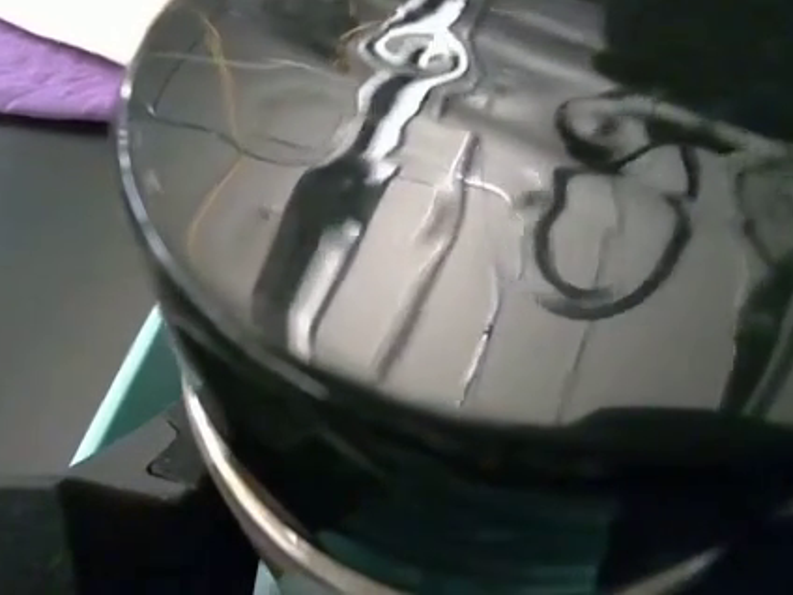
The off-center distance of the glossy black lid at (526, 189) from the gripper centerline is 0.4 in right.
